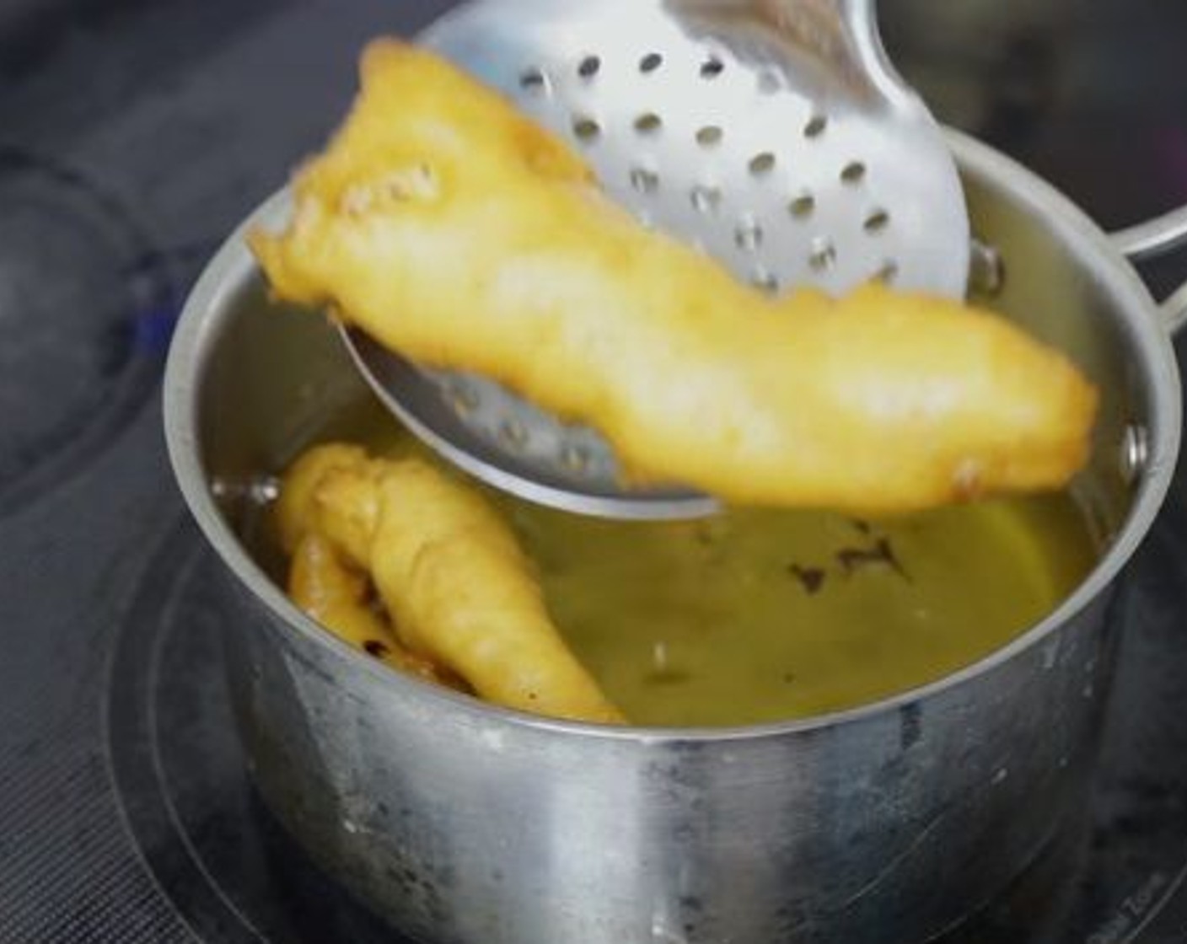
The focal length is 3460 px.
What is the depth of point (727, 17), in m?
0.592
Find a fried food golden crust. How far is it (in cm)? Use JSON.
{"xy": [654, 319], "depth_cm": 54.4}
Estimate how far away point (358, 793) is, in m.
0.545
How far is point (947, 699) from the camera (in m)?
0.519
